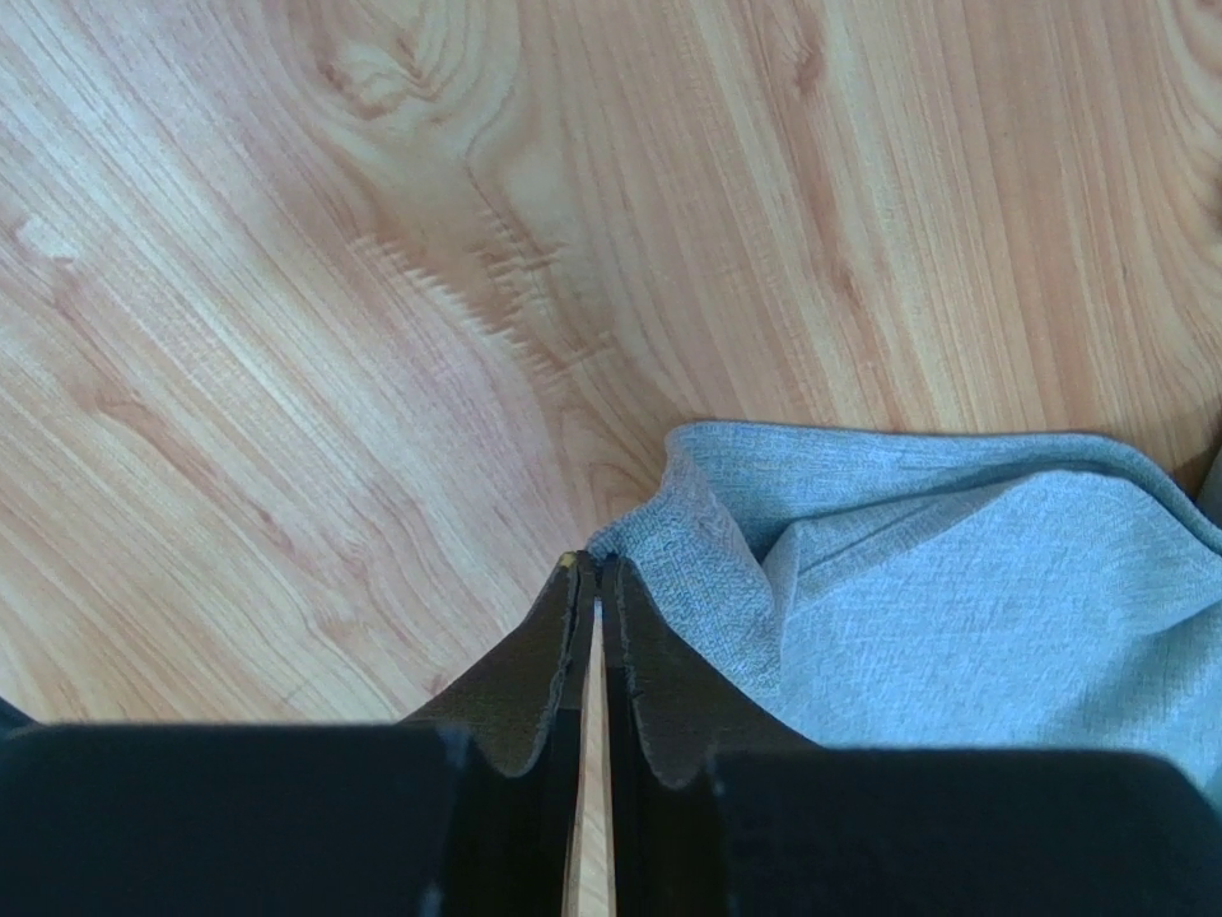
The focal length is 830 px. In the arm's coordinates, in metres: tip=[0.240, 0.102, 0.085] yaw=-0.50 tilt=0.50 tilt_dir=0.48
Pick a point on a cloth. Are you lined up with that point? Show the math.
Cloth: pixel (950, 590)
Going straight down, the gripper lands at: (513, 407)
Error right in the image: about 0.142 m
Error up in the image: about -0.075 m
Image right, in the arm's axes = (cos(yaw), sin(yaw)) = (cos(-0.50), sin(-0.50)) = (0.878, -0.479)
Image up, in the arm's axes = (-sin(yaw), cos(yaw)) = (0.479, 0.878)
Move = error right * image right + error up * image up = 0.142 * (0.878, -0.479) + (-0.075) * (0.479, 0.878) = (0.089, -0.134) m
Target = tip + move = (0.240, 0.102) + (0.089, -0.134) = (0.329, -0.032) m
Distance to move = sqrt(0.089^2 + (-0.134)^2) = 0.161 m
Lined up (within 0.02 m)? 0.161 >= 0.02, so no
